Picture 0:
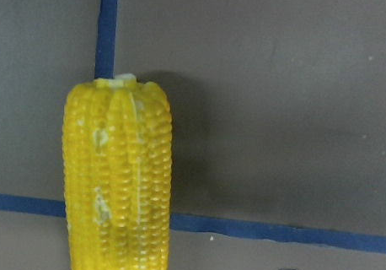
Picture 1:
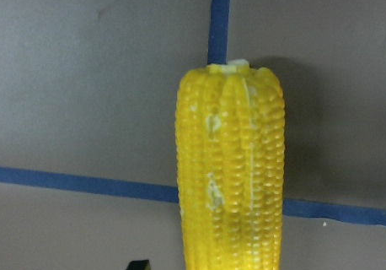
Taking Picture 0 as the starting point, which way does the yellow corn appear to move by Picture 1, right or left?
right

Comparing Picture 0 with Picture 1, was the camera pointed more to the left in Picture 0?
no

